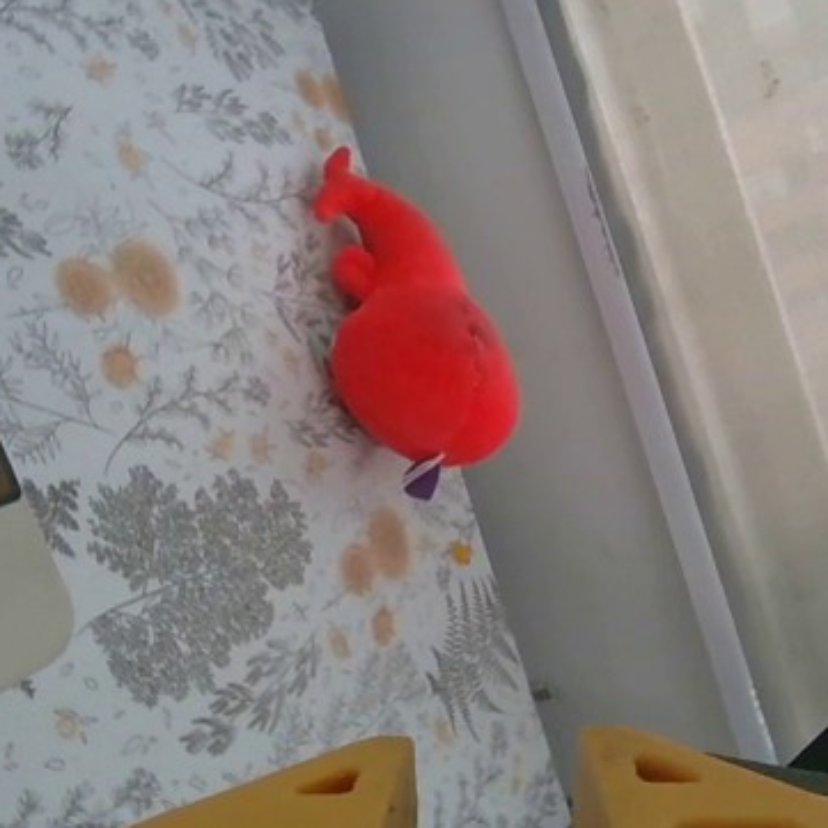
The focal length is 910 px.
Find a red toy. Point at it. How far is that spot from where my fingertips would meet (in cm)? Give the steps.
Where the fingertips would meet: at (496, 774), depth ~ 9.3 cm
Red toy: at (416, 358), depth ~ 52.9 cm
Ahead = object depth - fingertip depth = 52.9 - 9.3 = 43.6 cm
Right of the fingertips ~ -3.8 cm
Down from the fingertips ~ -8.1 cm
Straight-line distance = sqrt(ahead**2 + right**2 + down**2) = sqrt(43.6**2 + (-3.8)**2 + (-8.1)**2) = 44.5 cm
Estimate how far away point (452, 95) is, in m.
0.767
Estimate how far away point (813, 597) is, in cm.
71.8
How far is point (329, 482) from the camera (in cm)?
53.6
